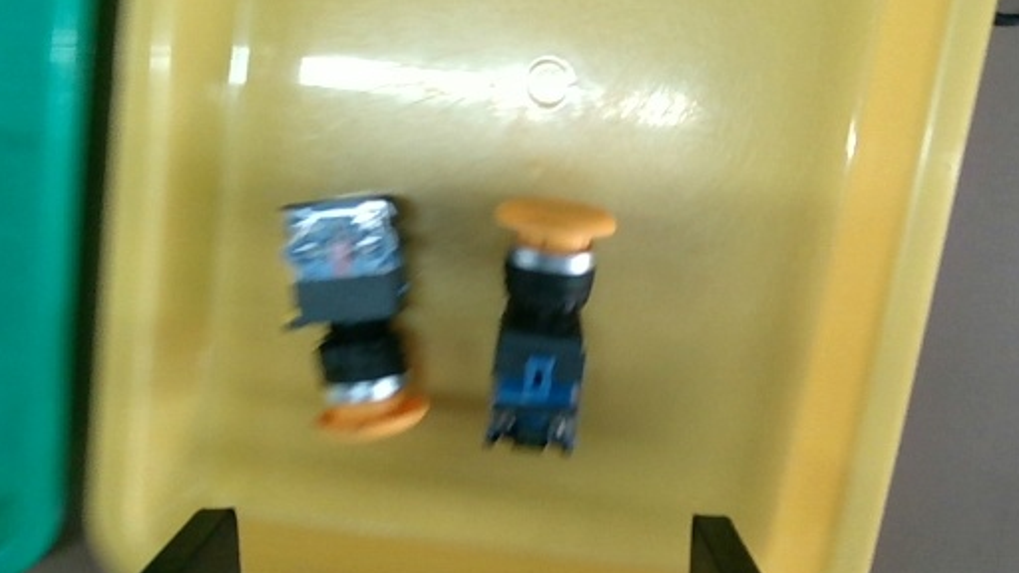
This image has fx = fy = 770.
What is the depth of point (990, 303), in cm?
27.8
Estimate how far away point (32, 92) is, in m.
0.27
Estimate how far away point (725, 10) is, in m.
0.26
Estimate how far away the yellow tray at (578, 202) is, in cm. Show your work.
Real span ≈ 26.8 cm
Endpoints: (112, 168), (944, 230)
Span in pixels = √((944 − 112)² + (230 − 168)²) = 834 px
Depth = focal length × real span / span in pixels = 770 × 26.8 / 834 = 24.7 cm
